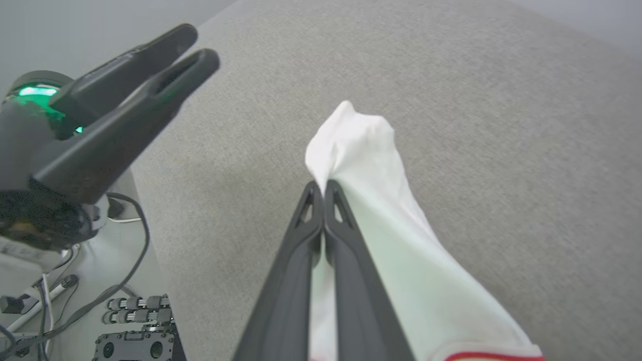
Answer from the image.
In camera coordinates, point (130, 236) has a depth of 0.79 metres.
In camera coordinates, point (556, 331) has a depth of 0.15 metres.
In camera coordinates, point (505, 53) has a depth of 0.25 metres.
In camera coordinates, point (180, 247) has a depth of 0.26 metres.
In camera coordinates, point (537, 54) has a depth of 0.25 metres.
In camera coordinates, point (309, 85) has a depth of 0.29 metres.
